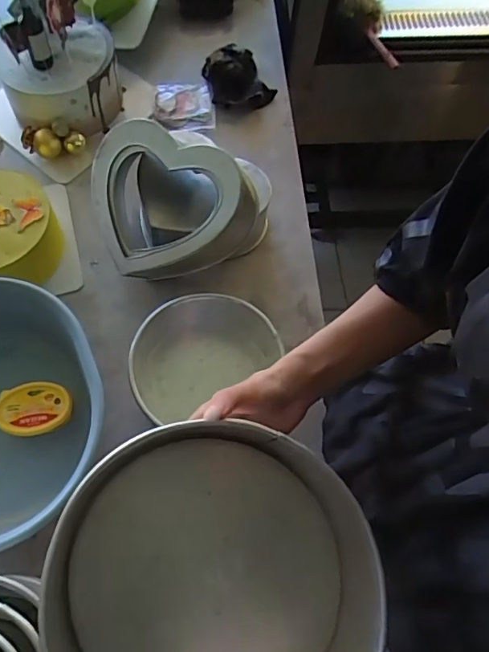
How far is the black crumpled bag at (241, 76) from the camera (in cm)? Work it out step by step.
Endpoints: (216, 49), (256, 109)
True span ≈ 12.8 cm
Span in the image = √((256 − 216)² + (109 − 49)²) = 72 px
Focal length ≈ 500 px
Depth = focal length × true span / span in the image = 500 × 12.8 / 72 = 88.9 cm
